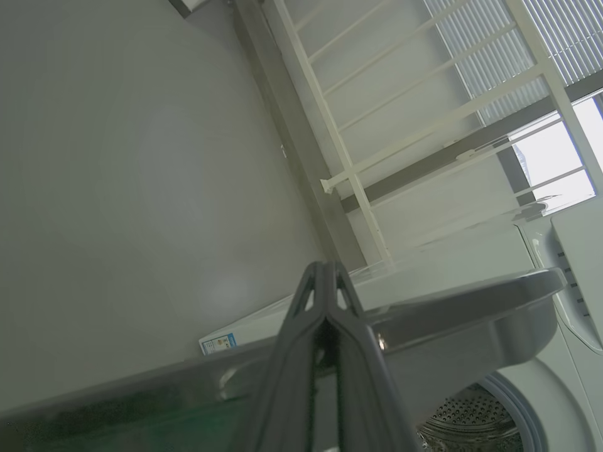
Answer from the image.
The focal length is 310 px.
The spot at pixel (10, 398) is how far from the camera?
44.6 cm.
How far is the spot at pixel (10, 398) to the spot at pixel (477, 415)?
That's roughly 71.3 cm.
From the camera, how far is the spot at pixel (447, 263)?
I'd say 42.6 cm.
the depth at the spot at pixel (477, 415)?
Roughly 44.5 cm from the viewpoint.
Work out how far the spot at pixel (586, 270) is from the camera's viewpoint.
Maybe 35.7 cm.
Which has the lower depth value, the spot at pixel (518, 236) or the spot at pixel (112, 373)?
The closer one is the spot at pixel (518, 236).
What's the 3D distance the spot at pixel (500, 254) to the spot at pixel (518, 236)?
That's roughly 3.3 cm.
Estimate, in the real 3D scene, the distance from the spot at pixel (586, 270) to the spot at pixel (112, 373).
Best guess: 77.7 cm.
